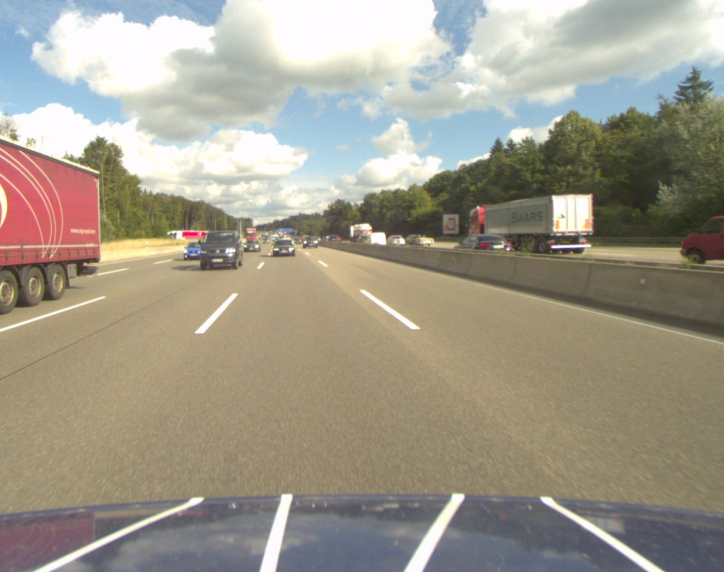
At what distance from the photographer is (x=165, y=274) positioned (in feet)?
76.4

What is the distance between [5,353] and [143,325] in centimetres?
266

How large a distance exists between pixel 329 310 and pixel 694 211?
4561 cm

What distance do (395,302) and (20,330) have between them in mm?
8105

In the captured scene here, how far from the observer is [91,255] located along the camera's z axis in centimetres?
1487

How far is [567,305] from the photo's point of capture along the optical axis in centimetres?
1188

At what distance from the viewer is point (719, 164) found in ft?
140

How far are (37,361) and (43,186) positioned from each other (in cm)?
720

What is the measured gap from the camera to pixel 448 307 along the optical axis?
37.9 ft

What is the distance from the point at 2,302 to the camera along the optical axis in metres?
10.2

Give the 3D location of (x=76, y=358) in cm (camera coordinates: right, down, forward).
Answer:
(-423, 105, 699)

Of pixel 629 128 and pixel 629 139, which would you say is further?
pixel 629 128

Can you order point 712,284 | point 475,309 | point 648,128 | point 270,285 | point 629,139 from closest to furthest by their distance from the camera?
1. point 712,284
2. point 475,309
3. point 270,285
4. point 629,139
5. point 648,128

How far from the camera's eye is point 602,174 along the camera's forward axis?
2573 inches

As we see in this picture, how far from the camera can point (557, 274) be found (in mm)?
13128

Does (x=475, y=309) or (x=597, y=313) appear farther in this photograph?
(x=475, y=309)

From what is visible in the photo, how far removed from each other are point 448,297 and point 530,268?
2.66 metres

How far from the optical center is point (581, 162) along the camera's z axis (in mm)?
71120

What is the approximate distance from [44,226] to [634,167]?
74698mm

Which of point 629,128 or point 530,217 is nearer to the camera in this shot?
point 530,217

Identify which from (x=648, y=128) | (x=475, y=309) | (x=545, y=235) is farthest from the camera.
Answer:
(x=648, y=128)

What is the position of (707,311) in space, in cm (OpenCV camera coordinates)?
(517, 32, 879)

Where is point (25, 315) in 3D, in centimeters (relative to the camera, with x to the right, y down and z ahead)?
(-800, 70, 1097)
